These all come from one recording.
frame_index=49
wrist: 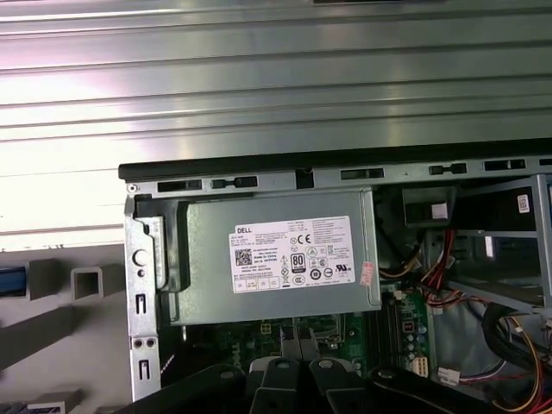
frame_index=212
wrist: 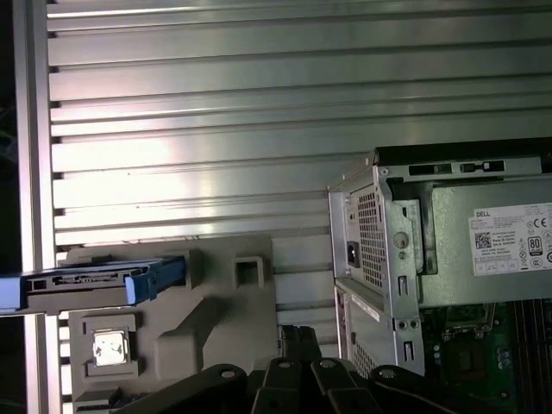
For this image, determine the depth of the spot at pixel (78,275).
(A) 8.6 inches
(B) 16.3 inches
(A)
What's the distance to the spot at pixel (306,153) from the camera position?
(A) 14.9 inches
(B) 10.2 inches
(A)
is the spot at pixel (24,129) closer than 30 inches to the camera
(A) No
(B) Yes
(B)
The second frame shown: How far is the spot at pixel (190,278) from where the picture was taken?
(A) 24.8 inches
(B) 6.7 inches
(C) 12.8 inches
(C)
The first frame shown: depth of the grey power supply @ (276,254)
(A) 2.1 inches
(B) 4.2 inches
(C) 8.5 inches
(C)
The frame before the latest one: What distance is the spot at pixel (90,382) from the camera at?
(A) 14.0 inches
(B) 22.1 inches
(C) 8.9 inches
(A)
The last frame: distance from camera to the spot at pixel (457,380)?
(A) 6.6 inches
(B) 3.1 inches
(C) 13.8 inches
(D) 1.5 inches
(C)
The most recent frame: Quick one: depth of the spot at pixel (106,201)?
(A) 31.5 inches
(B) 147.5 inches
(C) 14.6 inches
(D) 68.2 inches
(C)
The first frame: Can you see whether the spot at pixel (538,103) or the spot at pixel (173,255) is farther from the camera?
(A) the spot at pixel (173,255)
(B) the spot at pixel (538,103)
(B)
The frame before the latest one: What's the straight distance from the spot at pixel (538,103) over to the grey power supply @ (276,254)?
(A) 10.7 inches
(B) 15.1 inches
(B)
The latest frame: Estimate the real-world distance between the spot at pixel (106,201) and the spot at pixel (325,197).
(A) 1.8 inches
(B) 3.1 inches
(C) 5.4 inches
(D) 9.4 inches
(D)
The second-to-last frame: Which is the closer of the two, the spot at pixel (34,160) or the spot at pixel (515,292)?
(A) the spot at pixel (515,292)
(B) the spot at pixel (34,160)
(A)
